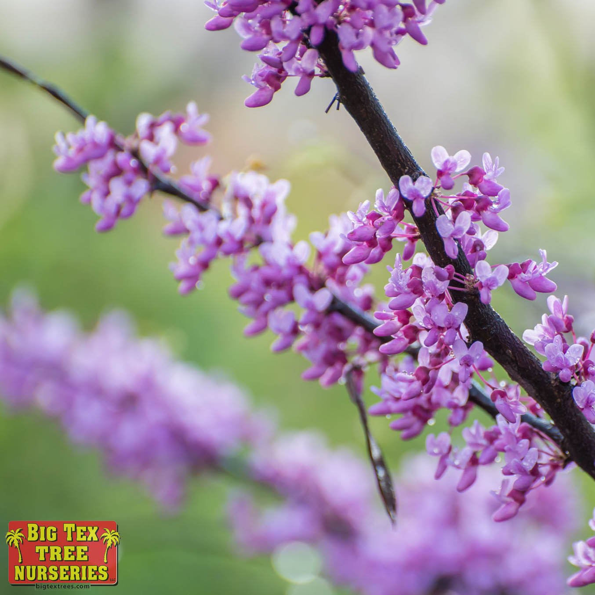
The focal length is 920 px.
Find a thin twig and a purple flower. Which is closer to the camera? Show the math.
Thin twig: at (373, 450), depth ≈ 21.1 cm
Purple flower: at (82, 145), depth ≈ 23.7 cm
Depths: 21.1 < 23.7
Closer to the camera: thin twig
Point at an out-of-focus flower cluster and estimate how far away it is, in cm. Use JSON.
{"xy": [126, 159], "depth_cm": 23.9}
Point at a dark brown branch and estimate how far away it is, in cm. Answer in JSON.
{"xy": [473, 390], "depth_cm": 21.5}
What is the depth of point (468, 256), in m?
0.19
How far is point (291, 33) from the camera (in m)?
0.18
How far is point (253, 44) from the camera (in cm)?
18.4
